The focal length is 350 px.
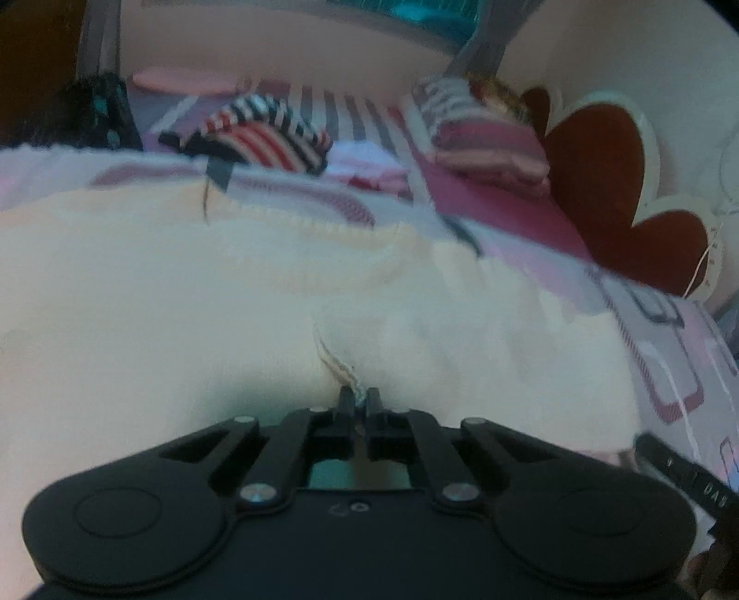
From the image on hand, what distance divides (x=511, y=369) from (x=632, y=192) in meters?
1.24

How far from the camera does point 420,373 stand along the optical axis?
0.600ft

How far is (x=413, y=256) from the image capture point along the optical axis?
0.26 meters

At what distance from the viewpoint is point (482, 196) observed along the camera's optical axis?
1.09 m

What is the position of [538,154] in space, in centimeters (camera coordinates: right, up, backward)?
(66.8, 60.9, -109.6)

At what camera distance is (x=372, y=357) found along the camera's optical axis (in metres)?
0.18

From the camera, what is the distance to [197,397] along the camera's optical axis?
14.2 cm

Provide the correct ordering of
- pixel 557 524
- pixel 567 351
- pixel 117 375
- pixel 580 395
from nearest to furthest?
pixel 557 524, pixel 117 375, pixel 580 395, pixel 567 351

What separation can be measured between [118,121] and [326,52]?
119.8cm

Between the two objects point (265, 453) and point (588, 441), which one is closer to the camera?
point (265, 453)

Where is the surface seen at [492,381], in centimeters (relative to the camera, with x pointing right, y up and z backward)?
(7.9, -4.2, -20.0)

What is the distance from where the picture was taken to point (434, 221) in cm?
31.5

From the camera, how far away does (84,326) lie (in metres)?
0.14

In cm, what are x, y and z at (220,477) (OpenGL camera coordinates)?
(-3.3, -3.7, -6.7)

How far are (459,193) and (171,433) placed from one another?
108.9cm

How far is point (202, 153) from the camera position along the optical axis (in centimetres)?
60.1

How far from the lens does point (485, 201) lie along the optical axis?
1.07m

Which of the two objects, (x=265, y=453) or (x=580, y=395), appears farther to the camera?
(x=580, y=395)

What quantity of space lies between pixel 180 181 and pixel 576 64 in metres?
1.86

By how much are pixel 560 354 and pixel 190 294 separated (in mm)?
259

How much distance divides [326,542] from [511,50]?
203.2cm

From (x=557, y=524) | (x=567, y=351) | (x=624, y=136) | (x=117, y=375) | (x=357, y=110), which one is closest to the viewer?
(x=557, y=524)

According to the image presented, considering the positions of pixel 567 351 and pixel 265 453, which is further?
pixel 567 351
